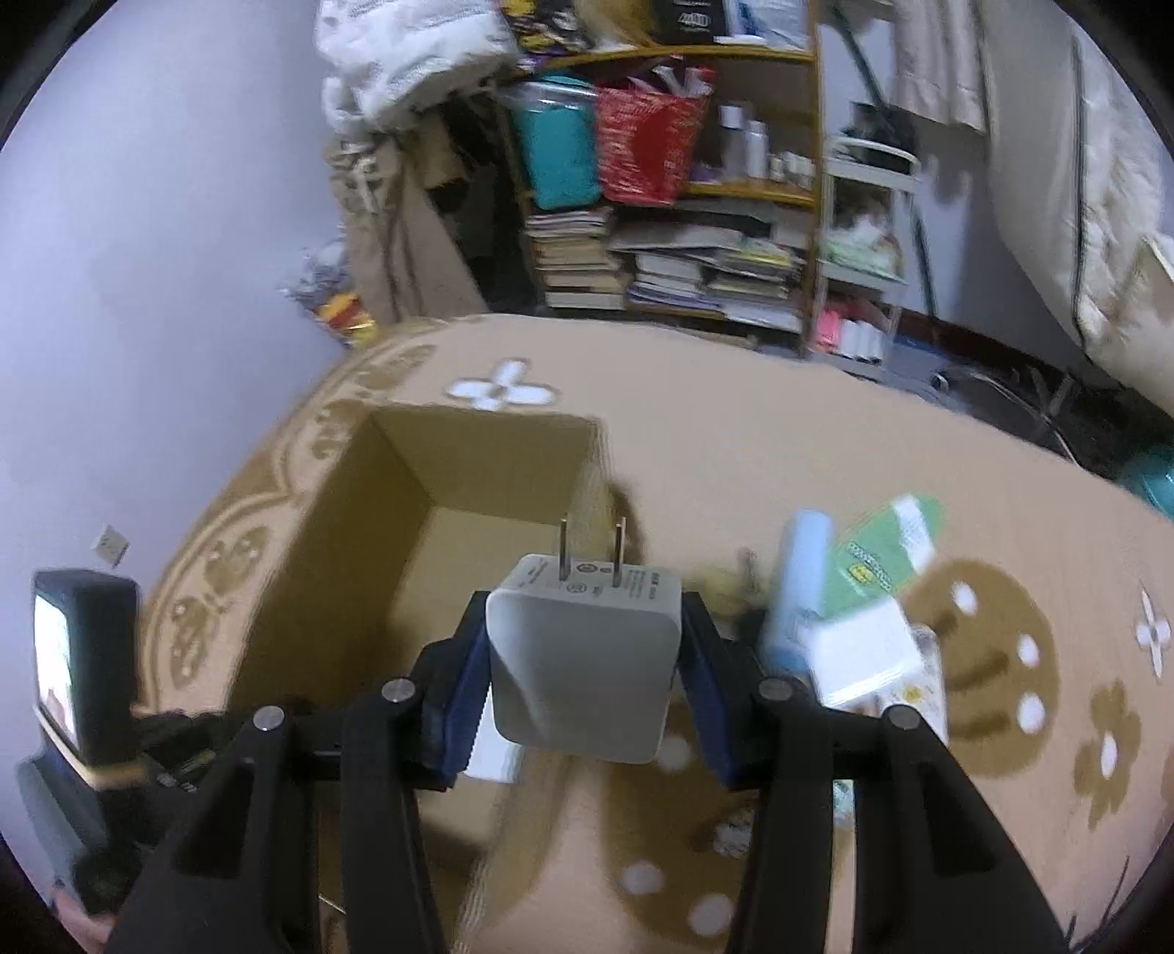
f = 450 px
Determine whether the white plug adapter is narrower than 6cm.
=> yes
